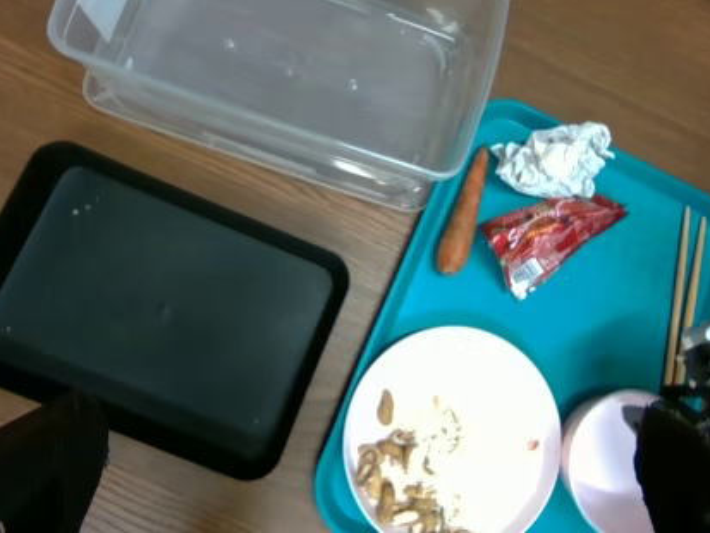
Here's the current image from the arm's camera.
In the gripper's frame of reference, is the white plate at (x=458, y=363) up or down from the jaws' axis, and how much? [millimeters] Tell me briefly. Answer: It's 248 millimetres down in the gripper's frame.
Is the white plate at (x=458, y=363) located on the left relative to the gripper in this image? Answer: no
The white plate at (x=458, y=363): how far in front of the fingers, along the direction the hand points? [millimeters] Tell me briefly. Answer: Approximately 312 millimetres.
